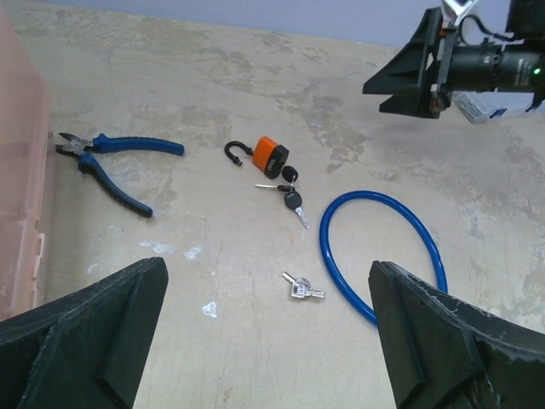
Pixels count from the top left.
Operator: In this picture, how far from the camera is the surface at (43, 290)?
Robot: approximately 13.9 inches
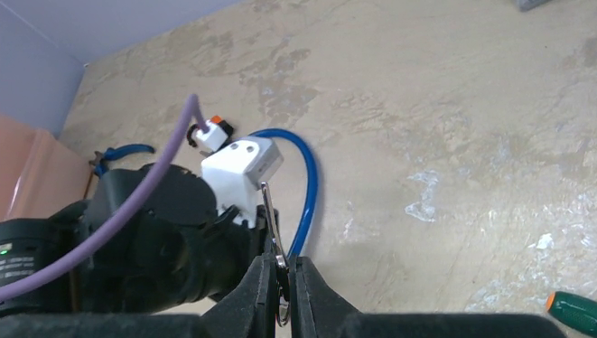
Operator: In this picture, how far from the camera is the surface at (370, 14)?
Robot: approximately 22.7 inches
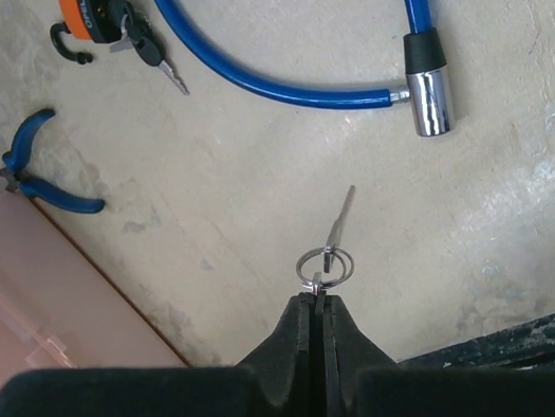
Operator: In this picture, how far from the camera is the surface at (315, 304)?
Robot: approximately 5.7 inches
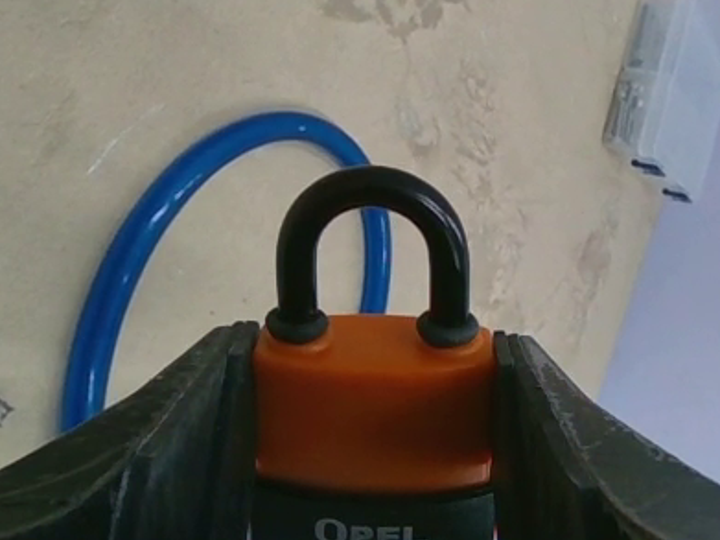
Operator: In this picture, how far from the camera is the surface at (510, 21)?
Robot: approximately 18.1 inches
